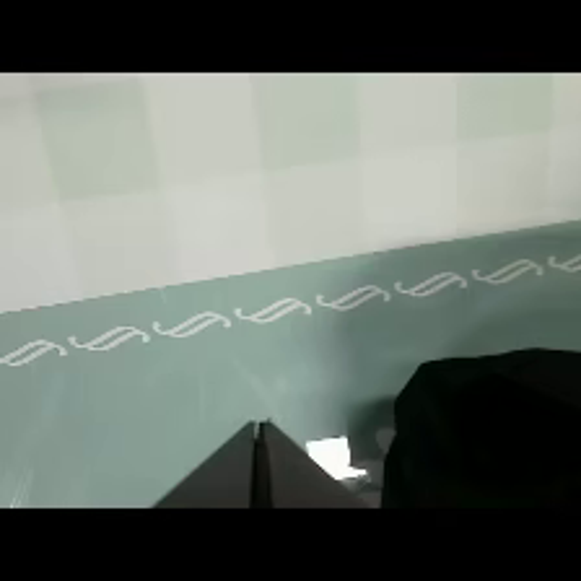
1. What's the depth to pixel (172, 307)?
0.271 m or so.
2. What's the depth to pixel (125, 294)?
0.265 m or so.
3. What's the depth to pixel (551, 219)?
0.284 m or so.
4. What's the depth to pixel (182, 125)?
0.243 m or so.
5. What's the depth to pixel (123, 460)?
0.291 m or so.
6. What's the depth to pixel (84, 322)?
0.267 m or so.
